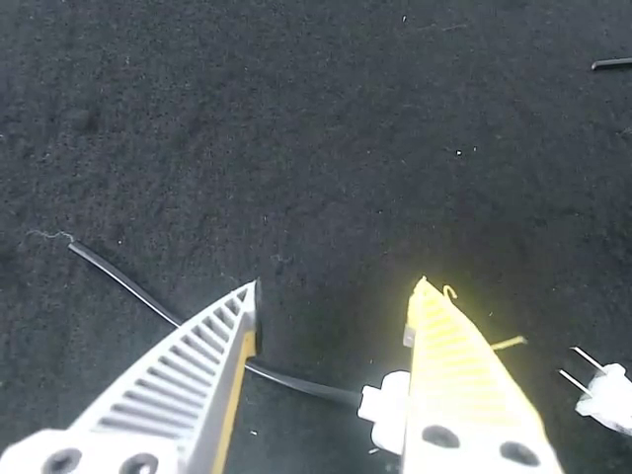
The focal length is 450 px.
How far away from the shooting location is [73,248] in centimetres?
18.3

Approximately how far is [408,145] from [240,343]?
15.0 cm

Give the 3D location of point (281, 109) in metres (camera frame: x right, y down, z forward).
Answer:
(-0.011, -0.059, 0.220)

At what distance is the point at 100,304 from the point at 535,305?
0.179 m

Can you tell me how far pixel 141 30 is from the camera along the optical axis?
0.231m

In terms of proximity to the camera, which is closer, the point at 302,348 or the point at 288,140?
the point at 302,348

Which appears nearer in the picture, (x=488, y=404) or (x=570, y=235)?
(x=488, y=404)

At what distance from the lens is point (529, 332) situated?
18.7 cm

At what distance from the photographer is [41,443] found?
0.068 metres

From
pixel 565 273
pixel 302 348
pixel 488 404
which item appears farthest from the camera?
pixel 565 273

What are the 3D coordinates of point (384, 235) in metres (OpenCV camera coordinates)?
(0.036, 0.003, 0.199)

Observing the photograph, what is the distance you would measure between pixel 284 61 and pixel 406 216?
102 millimetres

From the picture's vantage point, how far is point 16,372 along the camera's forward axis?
16.4 centimetres

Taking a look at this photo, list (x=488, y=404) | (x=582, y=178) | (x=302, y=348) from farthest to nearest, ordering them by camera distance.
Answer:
(x=582, y=178)
(x=302, y=348)
(x=488, y=404)

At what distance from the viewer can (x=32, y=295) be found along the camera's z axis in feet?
0.573

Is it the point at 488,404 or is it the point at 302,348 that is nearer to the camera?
the point at 488,404

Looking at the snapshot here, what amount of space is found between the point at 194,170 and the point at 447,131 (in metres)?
0.125

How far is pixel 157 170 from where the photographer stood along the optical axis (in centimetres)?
20.0

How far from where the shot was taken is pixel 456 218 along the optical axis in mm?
205

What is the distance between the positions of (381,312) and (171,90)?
14.4 cm

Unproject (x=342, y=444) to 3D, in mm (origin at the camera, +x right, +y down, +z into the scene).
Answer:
(14, 79, 166)

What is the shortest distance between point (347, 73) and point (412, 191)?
0.073 m

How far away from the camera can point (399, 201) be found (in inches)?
8.12
